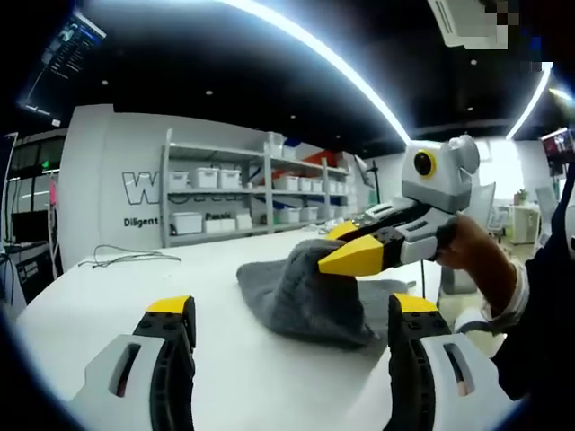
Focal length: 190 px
Operator: What is the depth value of the spot at (336, 289)?
Robot: 15.7 centimetres.
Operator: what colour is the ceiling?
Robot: the ceiling is black.
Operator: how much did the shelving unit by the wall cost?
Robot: i can't tell what the shelves cost from a photo.
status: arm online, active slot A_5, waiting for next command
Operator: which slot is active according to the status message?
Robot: the active slot is A_5.
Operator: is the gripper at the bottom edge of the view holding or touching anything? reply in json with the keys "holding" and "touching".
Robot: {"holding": null, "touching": null}
Operator: Tell me the distance between the camera and the spot at (221, 336).
Robot: 22.0 centimetres.
Operator: which is nearer, the spot at (309, 229) or the grey towel near (301, 291)
Robot: The grey towel near (301, 291).
